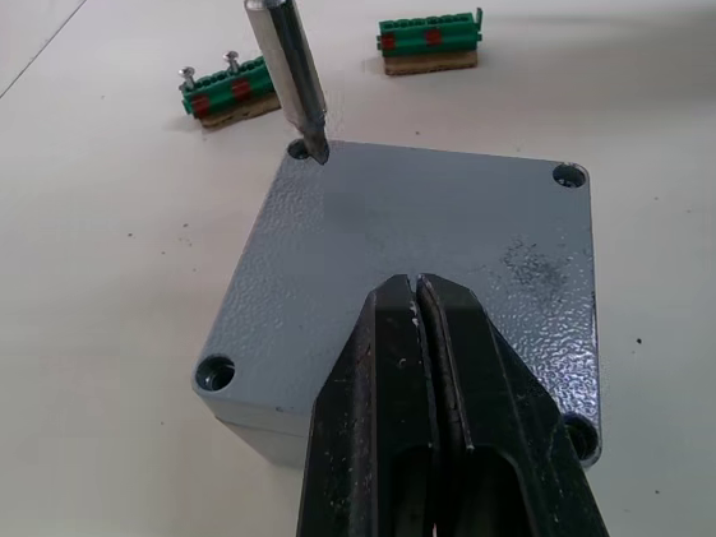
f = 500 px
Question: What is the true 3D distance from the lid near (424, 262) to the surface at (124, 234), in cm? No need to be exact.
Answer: Roughly 13cm.

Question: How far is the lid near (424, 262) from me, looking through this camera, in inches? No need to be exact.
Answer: 4in, roughly.

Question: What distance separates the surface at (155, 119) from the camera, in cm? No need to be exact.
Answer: The camera is 23cm from the surface at (155, 119).

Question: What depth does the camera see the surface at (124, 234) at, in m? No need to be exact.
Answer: The surface at (124, 234) sits about 0.19m away.

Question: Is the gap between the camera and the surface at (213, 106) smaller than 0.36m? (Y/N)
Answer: Y

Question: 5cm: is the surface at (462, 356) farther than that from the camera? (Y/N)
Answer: Y

